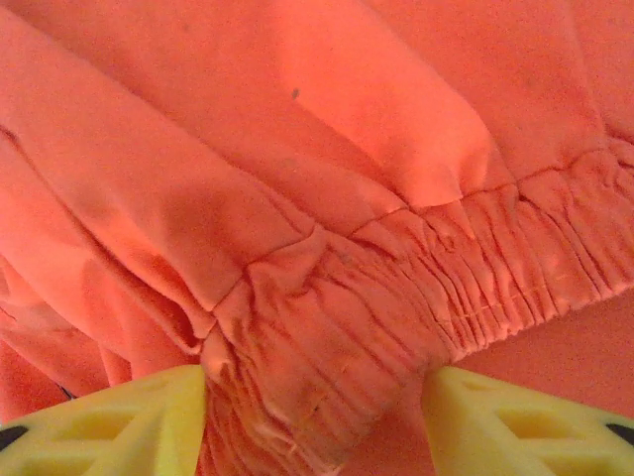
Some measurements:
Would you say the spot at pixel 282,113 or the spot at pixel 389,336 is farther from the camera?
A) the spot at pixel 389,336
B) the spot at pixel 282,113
B
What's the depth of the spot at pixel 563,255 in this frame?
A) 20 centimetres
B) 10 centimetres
B
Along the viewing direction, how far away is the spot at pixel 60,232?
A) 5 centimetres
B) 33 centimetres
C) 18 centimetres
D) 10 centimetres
D
